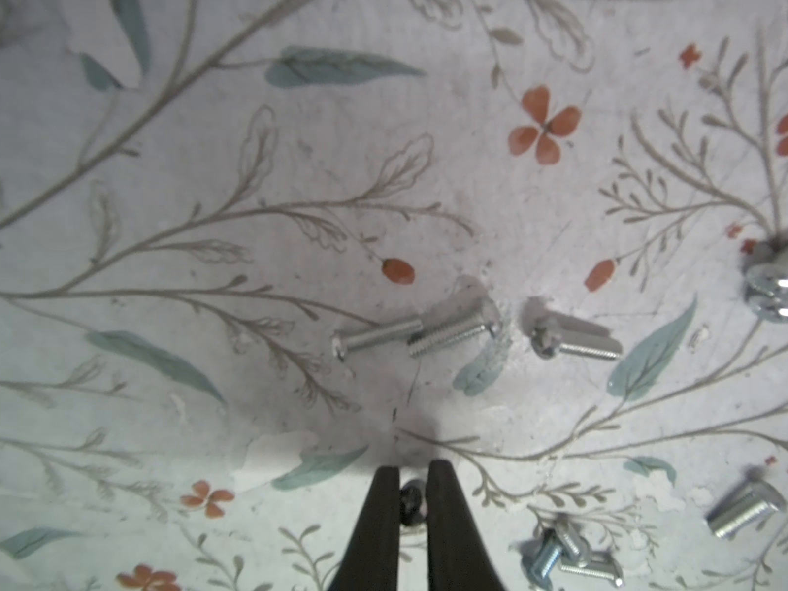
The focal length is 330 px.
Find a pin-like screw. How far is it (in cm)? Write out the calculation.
Position in the image: (552, 339)
Opposite edges: (531, 337), (611, 338)
Span in pixels = √((611 − 531)² + (338 − 337)²) = 80 px
Actual span ≈ 2.2 cm
Distance from the camera = focal length × actual span ÷ span in pixels = 330 × 2.2 ÷ 80 = 9.1 cm
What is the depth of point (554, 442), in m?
0.10
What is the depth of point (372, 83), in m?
0.07
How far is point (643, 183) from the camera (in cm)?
7.4
